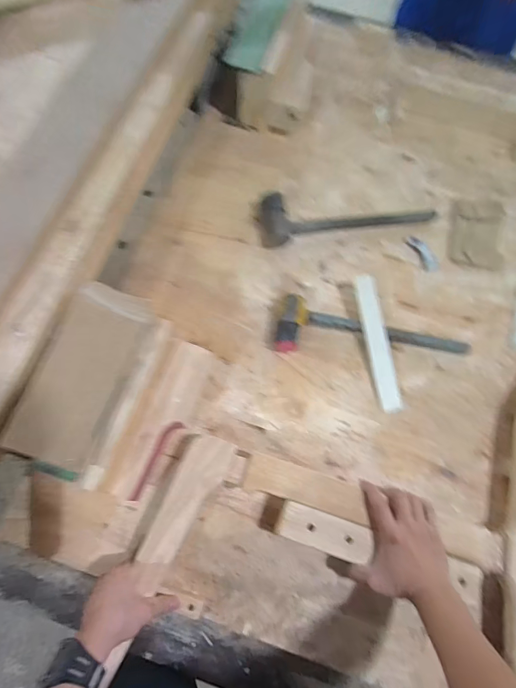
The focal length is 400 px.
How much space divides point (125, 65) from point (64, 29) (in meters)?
0.148

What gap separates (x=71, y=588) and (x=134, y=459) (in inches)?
8.64

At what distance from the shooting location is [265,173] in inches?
32.06

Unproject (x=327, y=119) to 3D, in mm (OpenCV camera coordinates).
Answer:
(138, -449, 856)

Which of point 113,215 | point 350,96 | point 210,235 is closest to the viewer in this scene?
point 113,215

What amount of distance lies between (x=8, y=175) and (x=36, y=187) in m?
0.050

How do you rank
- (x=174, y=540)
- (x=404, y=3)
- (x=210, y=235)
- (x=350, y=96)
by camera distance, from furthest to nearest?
(x=404, y=3), (x=350, y=96), (x=210, y=235), (x=174, y=540)

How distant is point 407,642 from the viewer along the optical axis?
1.749 feet

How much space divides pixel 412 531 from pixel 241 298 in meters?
0.438

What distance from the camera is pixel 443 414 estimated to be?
66.3 centimetres

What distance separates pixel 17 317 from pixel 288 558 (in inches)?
19.72

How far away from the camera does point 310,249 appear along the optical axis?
0.750m

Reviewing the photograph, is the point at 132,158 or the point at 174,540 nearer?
the point at 174,540

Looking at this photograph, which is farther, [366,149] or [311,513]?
[366,149]

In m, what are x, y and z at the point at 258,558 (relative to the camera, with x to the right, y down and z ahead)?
(0.000, 0.311, 0.553)

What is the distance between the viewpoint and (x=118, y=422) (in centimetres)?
49.6

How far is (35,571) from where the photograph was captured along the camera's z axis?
545mm

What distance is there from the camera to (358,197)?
0.776 meters

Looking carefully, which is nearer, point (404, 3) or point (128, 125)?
point (128, 125)

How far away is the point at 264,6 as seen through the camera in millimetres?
784

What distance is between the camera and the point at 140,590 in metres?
0.482

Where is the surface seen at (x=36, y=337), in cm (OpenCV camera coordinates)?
(-28.7, -0.7, 50.6)

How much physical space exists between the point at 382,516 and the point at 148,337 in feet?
1.296
